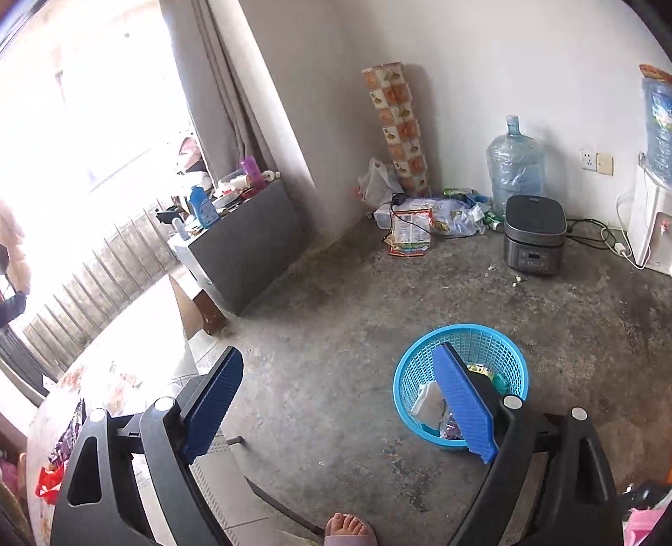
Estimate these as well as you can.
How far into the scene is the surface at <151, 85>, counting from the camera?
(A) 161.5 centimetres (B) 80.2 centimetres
A
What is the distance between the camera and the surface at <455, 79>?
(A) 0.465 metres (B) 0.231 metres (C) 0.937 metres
C
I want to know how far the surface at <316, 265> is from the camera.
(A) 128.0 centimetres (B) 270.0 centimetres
A
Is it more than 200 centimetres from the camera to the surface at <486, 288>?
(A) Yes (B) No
B
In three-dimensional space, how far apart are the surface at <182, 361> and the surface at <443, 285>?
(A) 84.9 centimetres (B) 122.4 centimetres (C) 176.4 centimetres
A
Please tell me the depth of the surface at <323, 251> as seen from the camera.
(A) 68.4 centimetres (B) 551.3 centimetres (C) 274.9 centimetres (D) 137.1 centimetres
D
